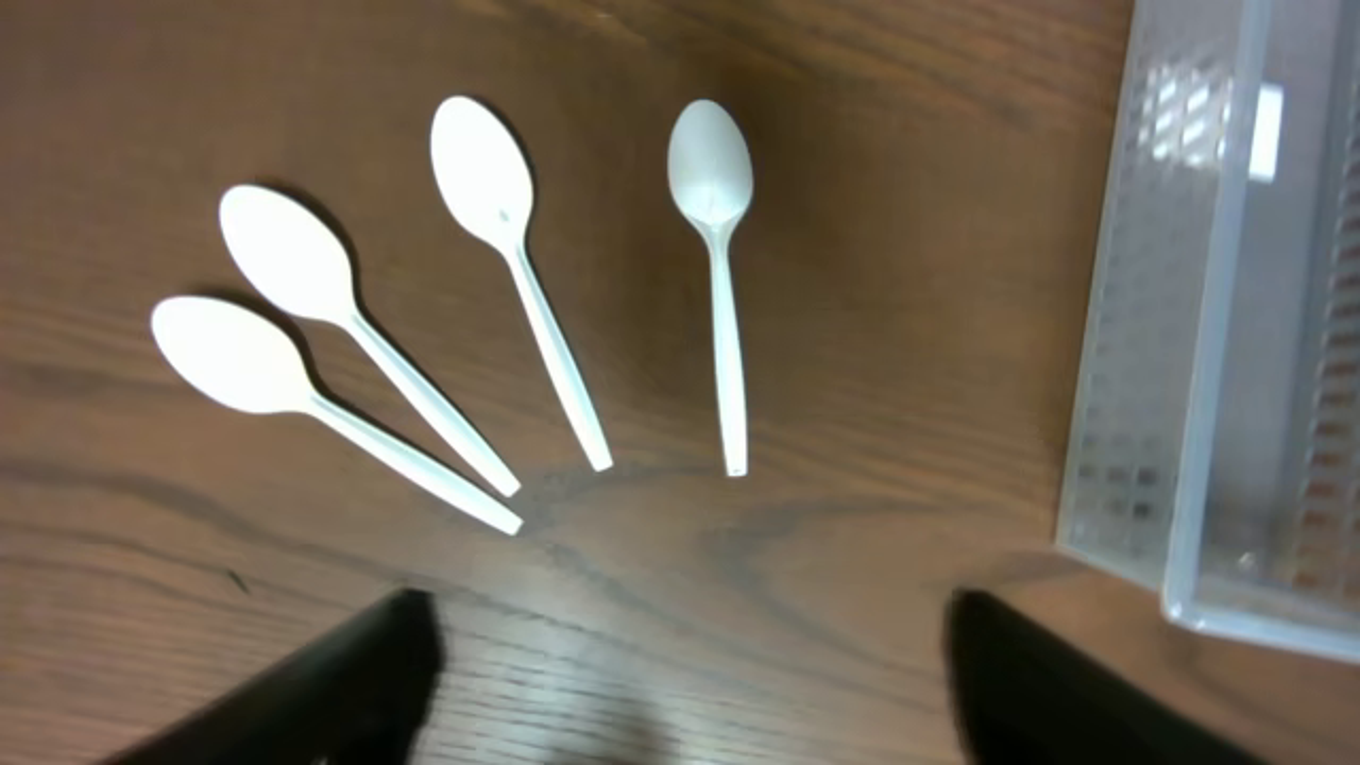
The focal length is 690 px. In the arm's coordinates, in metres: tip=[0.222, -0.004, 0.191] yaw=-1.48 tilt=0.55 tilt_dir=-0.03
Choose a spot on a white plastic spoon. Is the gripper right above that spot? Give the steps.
White plastic spoon: pixel (710, 158)
Where the gripper would land: (647, 503)
Gap right in the picture ≈ 0.026 m
Gap up in the picture ≈ 0.152 m
Picture right, in the arm's axes = (cos(yaw), sin(yaw)) = (cos(-1.48), sin(-1.48)) = (0.091, -0.996)
Picture up, in the arm's axes = (-sin(yaw), cos(yaw)) = (0.996, 0.091)
Move = gap right × picture right + gap up × picture up = 0.026 × (0.091, -0.996) + 0.152 × (0.996, 0.091) = (0.154, -0.012) m
Goal = tip + move = (0.222, -0.004) + (0.154, -0.012) = (0.376, -0.016) m
Length of the move = √(0.154² + (-0.012)²) = 0.154 m
Lined up (within 0.02 m)? 0.154 ≥ 0.02, so no
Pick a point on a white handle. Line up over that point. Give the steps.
White handle: pixel (432, 477)
Where the gripper would land: (647, 503)
Gap right in the picture ≈ -0.091 m
Gap up in the picture ≈ 0.010 m
Picture right, in the arm's axes = (cos(yaw), sin(yaw)) = (cos(-1.48), sin(-1.48)) = (0.091, -0.996)
Picture up, in the arm's axes = (-sin(yaw), cos(yaw)) = (0.996, 0.091)
Move = gap right × picture right + gap up × picture up = -0.091 × (0.091, -0.996) + 0.010 × (0.996, 0.091) = (0.002, 0.092) m
Goal = tip + move = (0.222, -0.004) + (0.002, 0.092) = (0.224, 0.088) m
Length of the move = √(0.002² + 0.092²) = 0.092 m
Lined up before moving (within 0.02 m)? 0.092 ≥ 0.02, so no
